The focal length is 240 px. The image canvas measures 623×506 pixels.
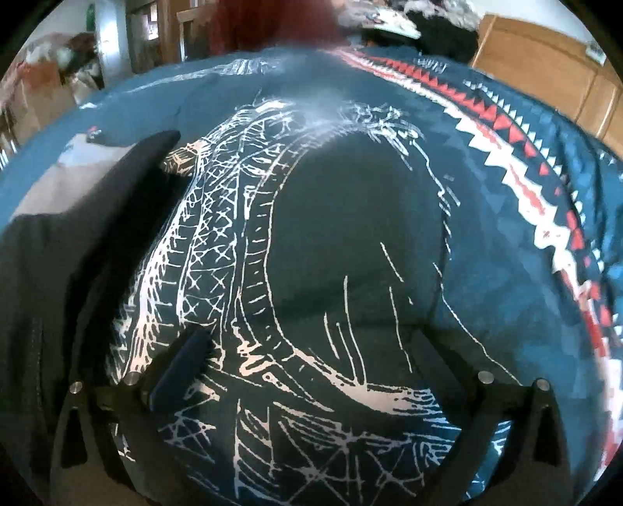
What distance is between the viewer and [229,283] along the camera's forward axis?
0.107 meters

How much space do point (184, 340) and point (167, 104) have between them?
373 mm

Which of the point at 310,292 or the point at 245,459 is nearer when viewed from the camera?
the point at 245,459

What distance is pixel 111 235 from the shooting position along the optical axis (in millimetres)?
101

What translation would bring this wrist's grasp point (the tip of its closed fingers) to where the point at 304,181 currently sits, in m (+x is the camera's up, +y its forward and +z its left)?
(0.082, 0.004, 0.005)

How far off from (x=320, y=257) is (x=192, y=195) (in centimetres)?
10.8

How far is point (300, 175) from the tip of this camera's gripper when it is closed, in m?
0.088

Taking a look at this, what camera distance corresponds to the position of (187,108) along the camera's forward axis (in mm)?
238

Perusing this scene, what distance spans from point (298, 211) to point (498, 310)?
11.6 cm

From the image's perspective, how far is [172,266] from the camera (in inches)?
4.62

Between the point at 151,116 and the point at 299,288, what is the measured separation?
348mm

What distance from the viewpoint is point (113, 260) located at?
104mm

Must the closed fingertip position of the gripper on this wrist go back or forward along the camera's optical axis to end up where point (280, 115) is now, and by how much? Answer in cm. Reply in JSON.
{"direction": "forward", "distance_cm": 4.0}

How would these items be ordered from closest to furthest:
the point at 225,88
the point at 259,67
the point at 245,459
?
the point at 245,459, the point at 225,88, the point at 259,67

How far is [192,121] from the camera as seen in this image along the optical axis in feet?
0.691

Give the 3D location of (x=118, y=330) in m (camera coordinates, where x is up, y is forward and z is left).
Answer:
(-0.037, 0.092, 0.101)

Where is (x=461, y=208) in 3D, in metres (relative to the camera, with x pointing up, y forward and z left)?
(0.032, 0.124, -0.093)

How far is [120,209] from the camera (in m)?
0.105

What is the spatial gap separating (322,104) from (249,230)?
0.150 meters

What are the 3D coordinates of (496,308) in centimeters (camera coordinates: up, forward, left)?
(-2.3, 9.0, -9.1)

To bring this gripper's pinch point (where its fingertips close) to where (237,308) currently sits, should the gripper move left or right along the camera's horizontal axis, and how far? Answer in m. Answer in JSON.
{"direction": "left", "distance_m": 0.032}

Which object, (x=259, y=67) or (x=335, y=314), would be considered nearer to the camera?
(x=335, y=314)

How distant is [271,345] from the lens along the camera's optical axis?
0.289 feet

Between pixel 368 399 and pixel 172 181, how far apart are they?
0.196m

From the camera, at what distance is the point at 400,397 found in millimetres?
74

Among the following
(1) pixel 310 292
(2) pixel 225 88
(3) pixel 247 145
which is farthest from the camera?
(2) pixel 225 88

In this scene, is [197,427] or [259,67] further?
[259,67]
